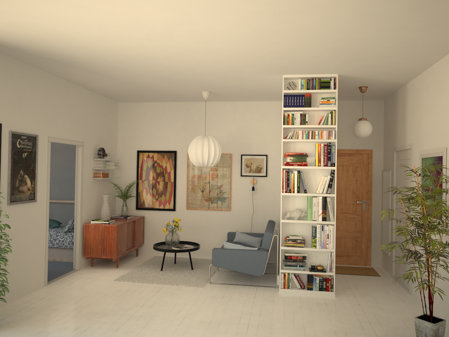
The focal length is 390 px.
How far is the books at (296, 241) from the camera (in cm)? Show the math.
Opposite edges: (284, 240), (305, 241)
Real span ≈ 28.1 cm
Span in pixels = √((305 - 284)² + (241 - 240)²) = 21 px
Depth = focal length × real span / span in pixels = 390 × 28.1 / 21 = 521.9 cm
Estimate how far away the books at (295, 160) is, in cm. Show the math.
Opposite edges: (284, 157), (306, 157)
Real span ≈ 29.4 cm
Span in pixels = 306 - 284 = 22 px
Depth = focal length × real span / span in pixels = 390 × 29.4 / 22 = 521.2 cm
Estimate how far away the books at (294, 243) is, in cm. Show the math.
Opposite edges: (284, 243), (304, 244)
Real span ≈ 26.9 cm
Span in pixels = √((304 - 284)² + (244 - 243)²) = 20 px
Depth = focal length × real span / span in pixels = 390 × 26.9 / 20 = 524.5 cm
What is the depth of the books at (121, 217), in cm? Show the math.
Opposite edges: (110, 217), (132, 217)
Real span ≈ 39.0 cm
Span in pixels = 132 - 110 = 22 px
Depth = focal length × real span / span in pixels = 390 × 39.0 / 22 = 691.4 cm
